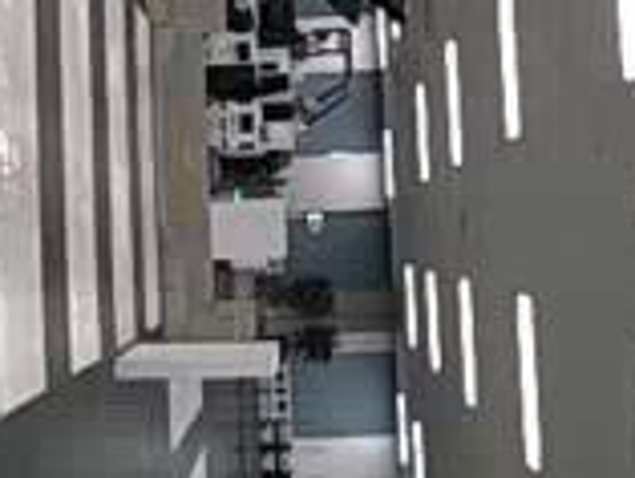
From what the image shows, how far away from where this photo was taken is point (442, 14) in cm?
887.5

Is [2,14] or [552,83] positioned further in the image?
[552,83]

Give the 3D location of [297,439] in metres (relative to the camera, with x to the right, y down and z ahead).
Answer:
(-0.314, 2.832, 12.676)

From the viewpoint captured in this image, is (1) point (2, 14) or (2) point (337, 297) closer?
(1) point (2, 14)

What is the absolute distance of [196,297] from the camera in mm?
7500

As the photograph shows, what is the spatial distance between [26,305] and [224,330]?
5051 mm

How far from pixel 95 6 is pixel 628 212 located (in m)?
2.965

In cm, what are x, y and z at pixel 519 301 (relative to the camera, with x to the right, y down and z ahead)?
(149.5, 45.9, 670.4)

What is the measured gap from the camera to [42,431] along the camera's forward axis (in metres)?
3.490

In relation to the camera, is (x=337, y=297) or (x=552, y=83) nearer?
(x=552, y=83)

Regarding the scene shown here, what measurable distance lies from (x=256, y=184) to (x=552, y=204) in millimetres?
5393

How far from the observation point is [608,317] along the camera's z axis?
4789 millimetres

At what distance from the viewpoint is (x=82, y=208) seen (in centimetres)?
422.8

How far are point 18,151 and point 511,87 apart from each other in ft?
13.650

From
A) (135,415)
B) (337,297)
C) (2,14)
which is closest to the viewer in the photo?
(2,14)

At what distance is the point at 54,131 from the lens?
3.790 m

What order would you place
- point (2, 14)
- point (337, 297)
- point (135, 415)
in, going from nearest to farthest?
point (2, 14)
point (135, 415)
point (337, 297)

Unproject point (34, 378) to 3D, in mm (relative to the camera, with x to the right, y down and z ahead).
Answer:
(-1120, 548, 3431)

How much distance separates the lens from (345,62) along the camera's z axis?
1265.4 centimetres

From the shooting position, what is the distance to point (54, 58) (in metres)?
3.826

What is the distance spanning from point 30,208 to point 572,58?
327.0cm

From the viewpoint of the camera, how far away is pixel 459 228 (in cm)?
891.8

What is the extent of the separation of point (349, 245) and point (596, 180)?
770.7 centimetres
